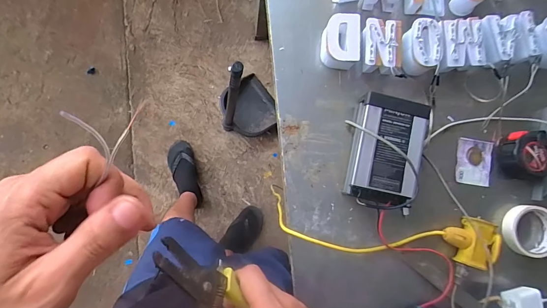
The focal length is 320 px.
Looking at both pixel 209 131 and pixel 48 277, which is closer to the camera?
pixel 48 277

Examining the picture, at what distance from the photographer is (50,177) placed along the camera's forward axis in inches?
6.56

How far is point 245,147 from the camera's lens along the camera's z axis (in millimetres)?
1338

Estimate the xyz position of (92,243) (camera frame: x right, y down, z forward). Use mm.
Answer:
(-91, 45, 162)

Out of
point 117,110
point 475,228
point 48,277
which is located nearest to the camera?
point 48,277

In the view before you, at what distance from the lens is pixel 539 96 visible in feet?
2.127

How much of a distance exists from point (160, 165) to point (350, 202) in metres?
0.946

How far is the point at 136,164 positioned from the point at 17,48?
68.9 cm

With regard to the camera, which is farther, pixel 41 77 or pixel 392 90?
pixel 41 77

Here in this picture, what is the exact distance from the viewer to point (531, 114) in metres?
0.651

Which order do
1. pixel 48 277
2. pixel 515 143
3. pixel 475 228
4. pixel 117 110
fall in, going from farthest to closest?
pixel 117 110 > pixel 515 143 > pixel 475 228 > pixel 48 277

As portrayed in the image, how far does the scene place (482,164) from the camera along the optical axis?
24.18 inches

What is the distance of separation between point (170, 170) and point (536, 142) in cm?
111.9

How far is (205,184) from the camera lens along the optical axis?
130.1 cm

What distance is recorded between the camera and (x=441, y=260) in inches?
21.95

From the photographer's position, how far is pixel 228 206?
129.4 centimetres

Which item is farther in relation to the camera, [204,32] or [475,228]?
[204,32]

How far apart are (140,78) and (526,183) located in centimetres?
131.2

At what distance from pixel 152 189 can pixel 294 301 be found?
1.122 metres

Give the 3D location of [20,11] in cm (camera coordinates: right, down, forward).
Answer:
(-105.6, -59.4, 134.3)

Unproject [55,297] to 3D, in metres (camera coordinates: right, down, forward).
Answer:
(-0.106, 0.070, 0.157)

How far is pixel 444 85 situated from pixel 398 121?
0.196m

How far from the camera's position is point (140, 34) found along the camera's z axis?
1348 mm
